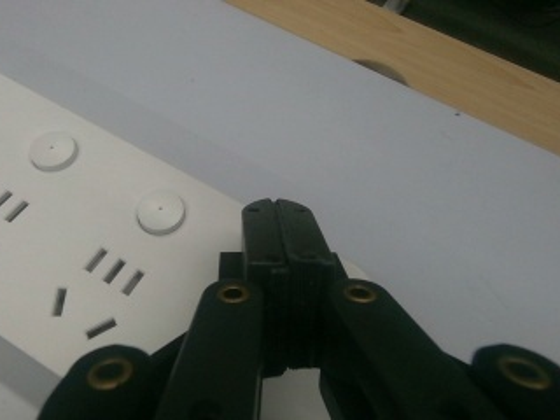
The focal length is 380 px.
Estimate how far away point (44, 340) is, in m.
0.094
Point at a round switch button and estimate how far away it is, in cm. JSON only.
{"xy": [53, 149], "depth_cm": 12.0}
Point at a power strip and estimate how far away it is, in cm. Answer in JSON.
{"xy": [48, 226], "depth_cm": 10.9}
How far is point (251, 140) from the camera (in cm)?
17.3
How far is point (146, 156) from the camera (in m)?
0.124
